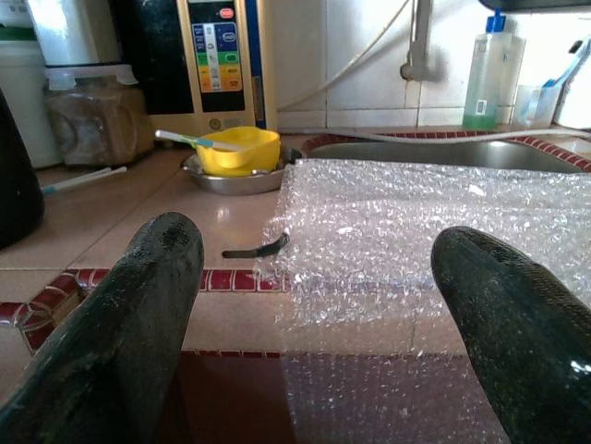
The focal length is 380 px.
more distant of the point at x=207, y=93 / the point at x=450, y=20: The point at x=450, y=20.
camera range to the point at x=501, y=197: 35.0 cm.
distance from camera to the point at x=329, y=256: 29.7 cm.
